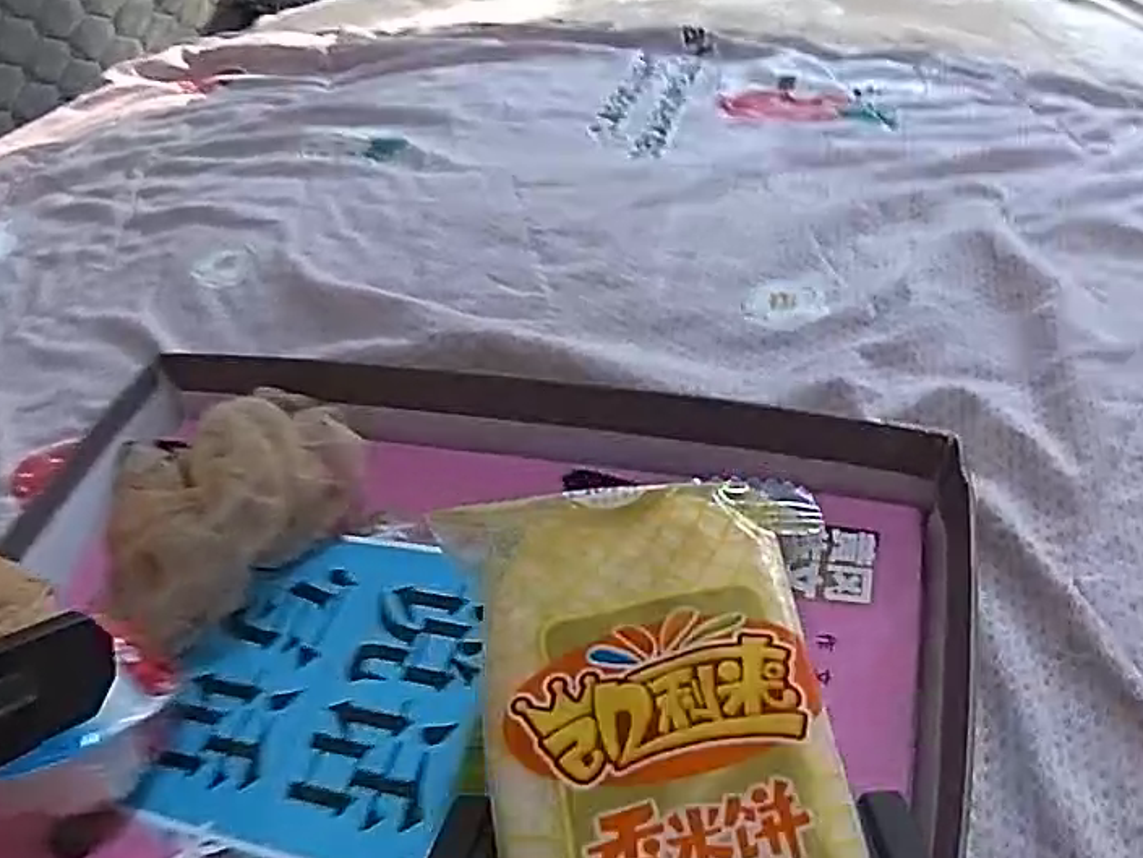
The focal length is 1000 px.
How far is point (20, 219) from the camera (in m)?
0.508
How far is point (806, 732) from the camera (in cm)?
10.7
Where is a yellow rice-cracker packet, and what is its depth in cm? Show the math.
Position in the image: (678, 839)
Opposite edges: (497, 836), (855, 813)
Span in pixels = sqrt((855 - 497)^2 + (836 - 813)^2) = 359 px
True span: about 3.8 cm
Depth = focal length * true span / span in pixels = 1000 * 3.8 / 359 = 10.6 cm
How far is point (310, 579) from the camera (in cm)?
30.8
